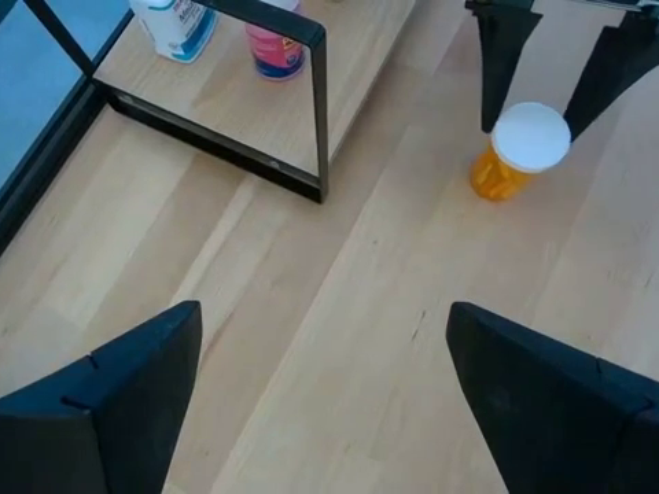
Input: After swapping the positions of the white cap seen at (530, 132) and the white bottle seen at (183, 26) in an editor, which side of the white bottle seen at (183, 26) is the white cap seen at (530, 132) on, left or right?
Output: left
Input: Measuring how far the white bottle seen at (183, 26) is from the white cap seen at (530, 132), with the tape's end hooked on the white bottle seen at (183, 26), which way does the tape run across the photo: left or right?
Output: right
Input: Which of the white bottle seen at (183, 26) or the white cap seen at (530, 132) would a wiper moving upward from the image's bottom border reach sooner?
Output: the white cap
